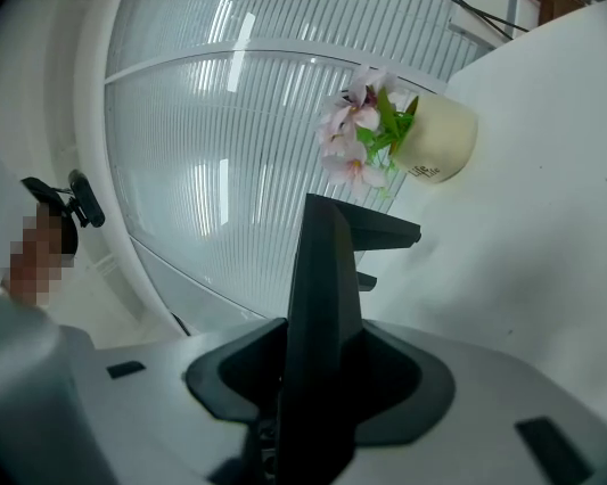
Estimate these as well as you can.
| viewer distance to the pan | not visible |
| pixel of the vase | 434,138 |
